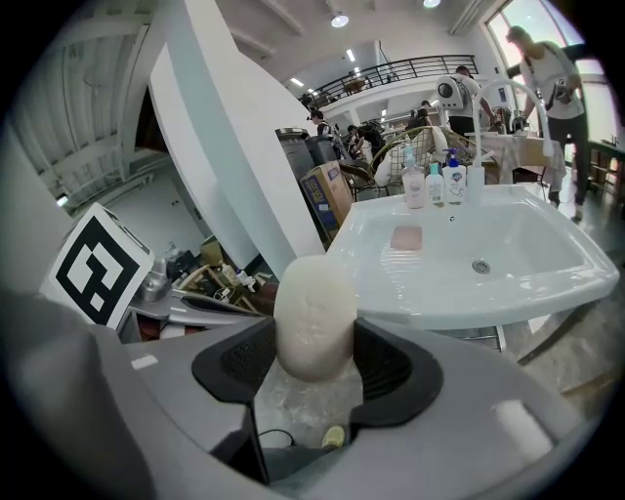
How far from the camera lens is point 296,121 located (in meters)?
2.532

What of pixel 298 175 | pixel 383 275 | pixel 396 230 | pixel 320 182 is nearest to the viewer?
pixel 383 275

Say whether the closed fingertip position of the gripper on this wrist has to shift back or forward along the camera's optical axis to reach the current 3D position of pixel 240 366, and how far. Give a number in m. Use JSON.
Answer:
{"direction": "back", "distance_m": 0.049}

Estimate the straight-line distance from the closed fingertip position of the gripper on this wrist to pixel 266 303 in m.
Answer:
1.163

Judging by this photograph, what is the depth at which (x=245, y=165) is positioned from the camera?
1.480 ft

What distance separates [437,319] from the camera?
161mm

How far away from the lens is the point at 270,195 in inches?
20.72

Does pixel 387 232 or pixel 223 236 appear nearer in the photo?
pixel 387 232

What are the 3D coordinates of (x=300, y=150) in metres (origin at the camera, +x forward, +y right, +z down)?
(1.062, -0.111, -0.788)

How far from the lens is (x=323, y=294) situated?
0.092 m

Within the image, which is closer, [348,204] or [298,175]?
[298,175]

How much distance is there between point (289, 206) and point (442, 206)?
1.890 feet

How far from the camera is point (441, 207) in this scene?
381 mm

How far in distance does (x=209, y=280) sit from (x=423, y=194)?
1962 millimetres

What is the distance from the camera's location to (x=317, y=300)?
0.296ft

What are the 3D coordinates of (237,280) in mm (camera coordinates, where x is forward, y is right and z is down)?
(1367, -762, 321)

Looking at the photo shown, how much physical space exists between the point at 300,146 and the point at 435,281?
4.159 feet

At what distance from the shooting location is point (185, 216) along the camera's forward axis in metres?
2.852

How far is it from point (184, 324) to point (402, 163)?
3.337ft

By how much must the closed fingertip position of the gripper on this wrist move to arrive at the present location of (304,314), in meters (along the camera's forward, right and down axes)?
(-0.019, 0.001, -0.012)

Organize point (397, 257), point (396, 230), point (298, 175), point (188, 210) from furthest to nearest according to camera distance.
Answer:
point (188, 210) → point (298, 175) → point (396, 230) → point (397, 257)

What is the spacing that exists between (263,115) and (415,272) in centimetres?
78.6

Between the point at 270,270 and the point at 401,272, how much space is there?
50.63 inches

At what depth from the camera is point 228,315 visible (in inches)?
4.81

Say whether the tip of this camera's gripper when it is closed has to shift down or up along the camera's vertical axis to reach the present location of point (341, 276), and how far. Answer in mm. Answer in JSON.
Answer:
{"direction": "up", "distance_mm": 34}

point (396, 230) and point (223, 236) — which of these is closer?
point (396, 230)

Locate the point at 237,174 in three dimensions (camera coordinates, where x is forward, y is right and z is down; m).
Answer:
(0.484, -0.285, -0.279)
